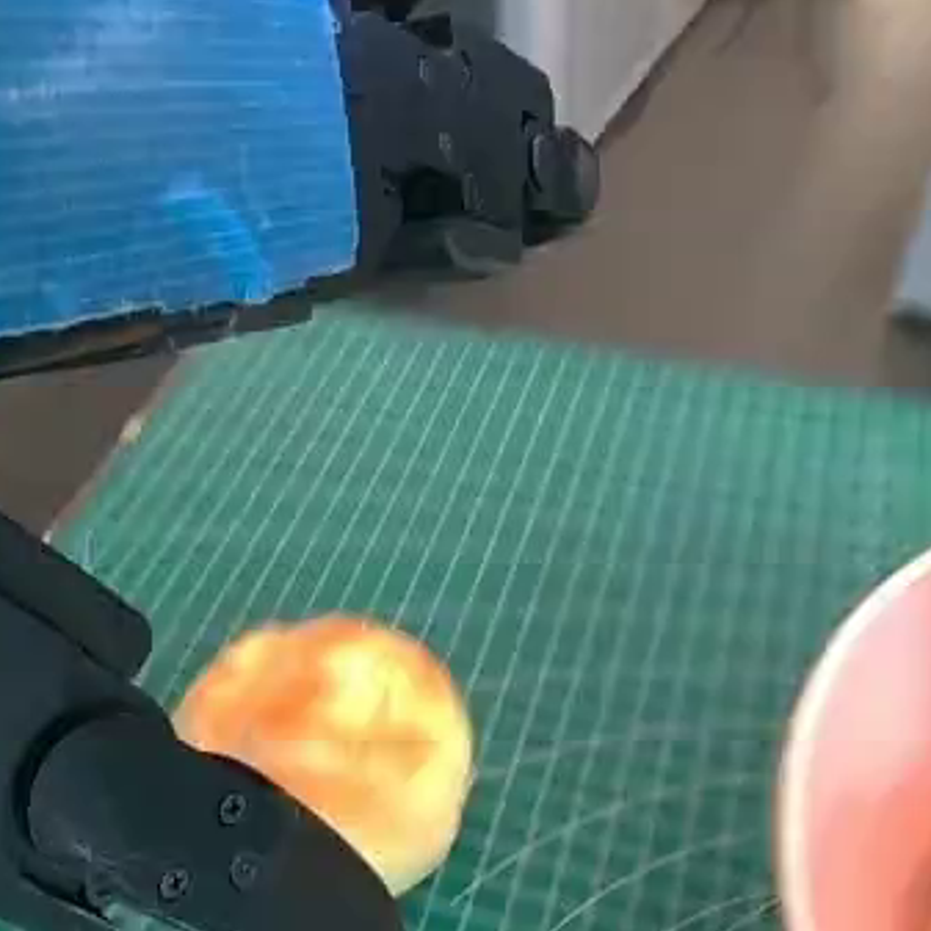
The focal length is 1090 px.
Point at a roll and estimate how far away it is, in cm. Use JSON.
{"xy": [338, 730], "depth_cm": 25.9}
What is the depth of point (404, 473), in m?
0.387
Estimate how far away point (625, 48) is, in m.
1.875
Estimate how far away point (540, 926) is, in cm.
26.8
